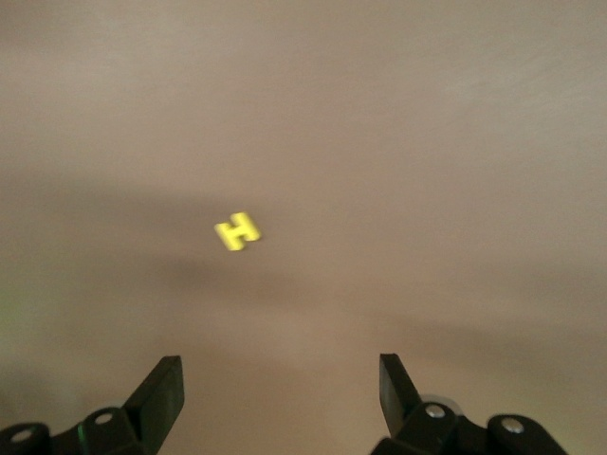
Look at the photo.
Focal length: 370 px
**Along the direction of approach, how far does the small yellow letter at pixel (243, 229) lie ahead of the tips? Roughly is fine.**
0.21 m

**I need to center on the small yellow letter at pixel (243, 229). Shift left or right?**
Left

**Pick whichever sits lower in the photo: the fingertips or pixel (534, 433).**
Pixel (534, 433)

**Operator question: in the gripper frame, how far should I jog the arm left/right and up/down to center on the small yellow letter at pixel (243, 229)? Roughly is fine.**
0.05 m left, then 0.03 m up

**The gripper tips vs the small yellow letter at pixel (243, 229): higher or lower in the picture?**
Lower

